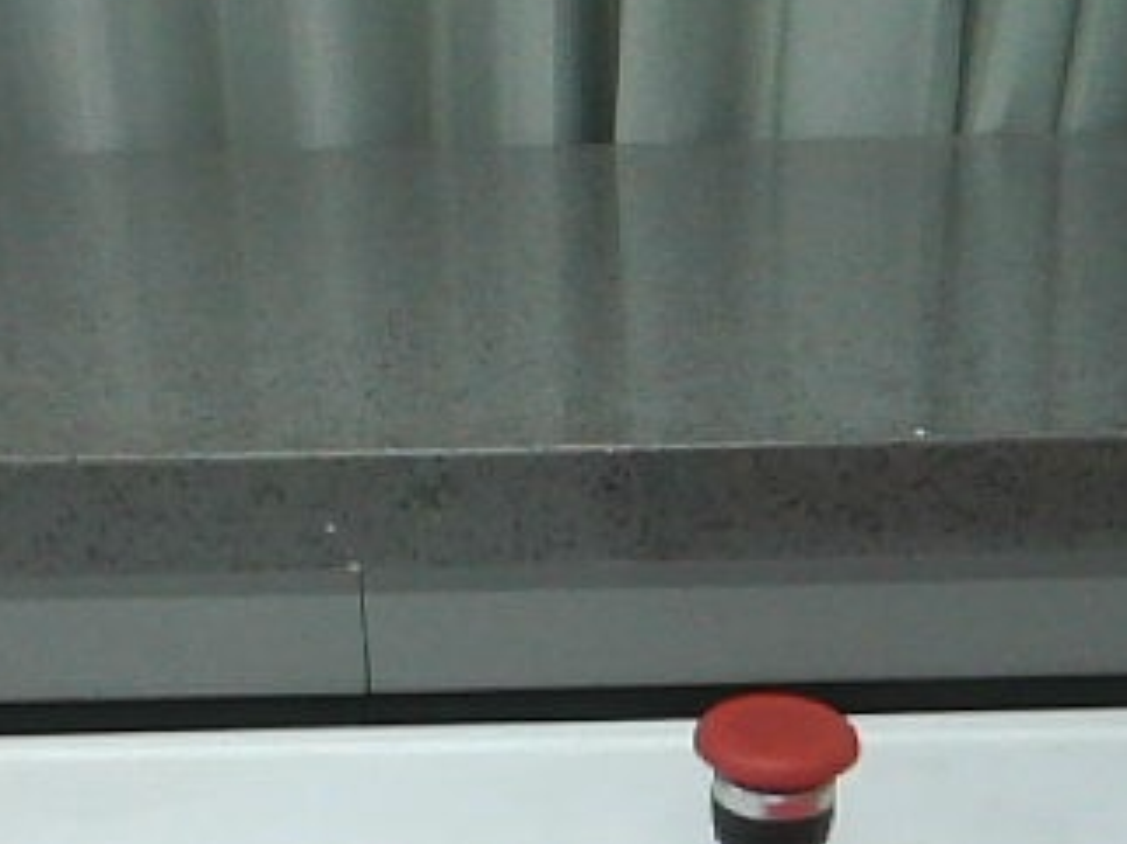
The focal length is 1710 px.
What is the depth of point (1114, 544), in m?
0.536
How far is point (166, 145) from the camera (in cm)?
106.5
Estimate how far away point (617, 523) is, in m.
0.533
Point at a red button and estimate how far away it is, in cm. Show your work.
Pixel: (778, 744)
Edge pixels: (694, 742), (859, 742)
Apparent size = 859 - 694 = 165 px
Actual size ~ 3.7 cm
Distance = focal length * actual size / apparent size = 1710 * 3.7 / 165 = 38.3 cm
